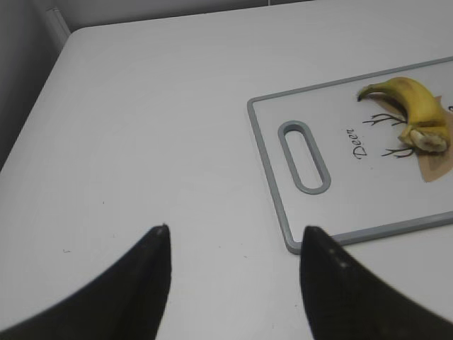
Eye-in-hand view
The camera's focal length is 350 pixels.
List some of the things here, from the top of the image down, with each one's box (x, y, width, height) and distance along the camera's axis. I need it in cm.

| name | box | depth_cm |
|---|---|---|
| white cutting board | [251, 62, 202, 179] | 38.2 |
| yellow banana | [357, 77, 93, 75] | 39.1 |

